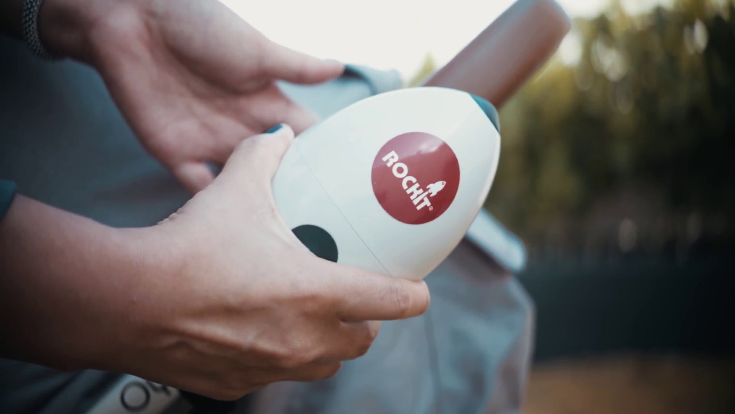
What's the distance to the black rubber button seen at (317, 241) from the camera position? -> Around 380 mm.
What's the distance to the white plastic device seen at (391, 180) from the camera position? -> Around 379 mm.
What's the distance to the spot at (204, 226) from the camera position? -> Around 334 mm.
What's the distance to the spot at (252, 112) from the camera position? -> Around 455 mm.
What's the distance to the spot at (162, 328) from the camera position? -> Around 326 mm.
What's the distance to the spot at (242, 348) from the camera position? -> Around 341 mm.
